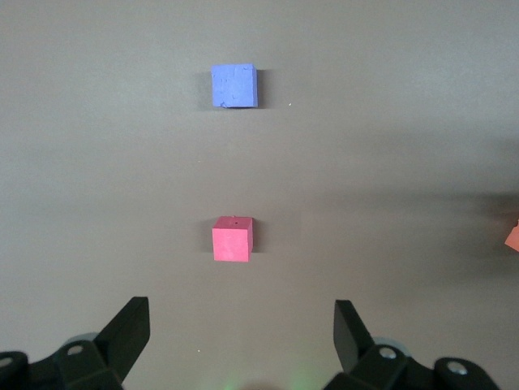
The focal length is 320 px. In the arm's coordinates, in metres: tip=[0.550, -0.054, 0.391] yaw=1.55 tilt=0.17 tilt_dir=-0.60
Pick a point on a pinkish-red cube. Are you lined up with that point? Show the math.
Pinkish-red cube: at (233, 239)
Where the gripper would land: (277, 181)
Offset right in the picture ~ -0.071 m
Offset up in the picture ~ -0.087 m
Picture right, in the arm's axes = (cos(yaw), sin(yaw)) = (cos(1.55), sin(1.55)) = (0.021, 1.000)
Picture up, in the arm's axes = (-sin(yaw), cos(yaw)) = (-1.000, 0.021)
Move = offset right * picture right + offset up * picture up = -0.071 * (0.021, 1.000) + (-0.087) * (-1.000, 0.021) = (0.086, -0.073) m
Goal = tip + move = (0.550, -0.054) + (0.086, -0.073) = (0.636, -0.127) m
Length of the move = sqrt(0.086**2 + (-0.073)**2) = 0.113 m
Lined up (within 0.02 m)? 0.113 >= 0.02, so no
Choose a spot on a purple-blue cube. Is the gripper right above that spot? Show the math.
Purple-blue cube: at (233, 85)
Where the gripper would land: (277, 181)
Offset right in the picture ~ -0.060 m
Offset up in the picture ~ 0.153 m
Picture right, in the arm's axes = (cos(yaw), sin(yaw)) = (cos(1.55), sin(1.55)) = (0.021, 1.000)
Picture up, in the arm's axes = (-sin(yaw), cos(yaw)) = (-1.000, 0.021)
Move = offset right * picture right + offset up * picture up = -0.060 * (0.021, 1.000) + 0.153 * (-1.000, 0.021) = (-0.154, -0.057) m
Goal = tip + move = (0.550, -0.054) + (-0.154, -0.057) = (0.396, -0.111) m
Length of the move = sqrt((-0.154)**2 + (-0.057)**2) = 0.164 m
Lined up (within 0.02 m)? 0.164 >= 0.02, so no
